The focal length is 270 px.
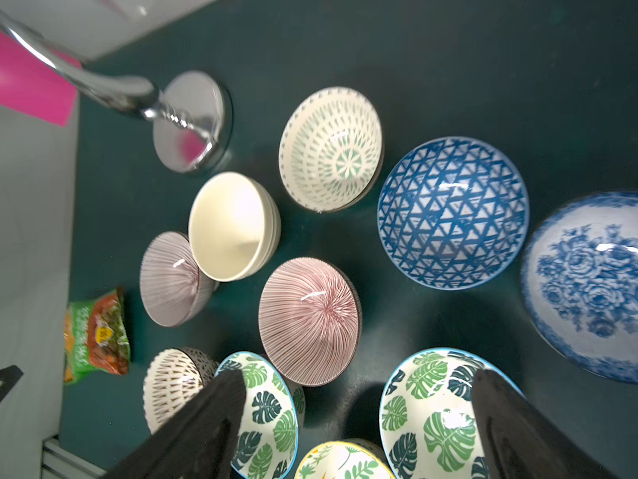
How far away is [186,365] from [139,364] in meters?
0.130

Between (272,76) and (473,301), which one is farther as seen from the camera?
(272,76)

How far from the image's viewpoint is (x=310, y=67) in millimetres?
358

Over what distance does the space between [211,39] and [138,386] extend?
0.537 meters

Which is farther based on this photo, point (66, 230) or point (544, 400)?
point (66, 230)

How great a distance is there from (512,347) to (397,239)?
140mm

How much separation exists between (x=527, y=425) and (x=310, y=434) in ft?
1.028

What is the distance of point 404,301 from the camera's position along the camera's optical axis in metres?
0.279

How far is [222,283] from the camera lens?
0.404m

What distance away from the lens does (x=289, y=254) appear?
1.151 feet

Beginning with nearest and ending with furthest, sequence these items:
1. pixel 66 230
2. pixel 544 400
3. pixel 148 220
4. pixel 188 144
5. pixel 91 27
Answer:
pixel 544 400 < pixel 188 144 < pixel 148 220 < pixel 91 27 < pixel 66 230

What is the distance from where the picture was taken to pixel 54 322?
0.613 meters

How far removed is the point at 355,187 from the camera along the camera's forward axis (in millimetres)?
290

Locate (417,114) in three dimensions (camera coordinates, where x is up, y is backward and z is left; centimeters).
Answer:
(12.9, -28.6, -11.1)

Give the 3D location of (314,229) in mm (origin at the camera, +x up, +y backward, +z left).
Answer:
(12, -337, 3)

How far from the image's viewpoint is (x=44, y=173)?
0.598 metres

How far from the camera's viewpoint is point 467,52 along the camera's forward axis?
0.872ft
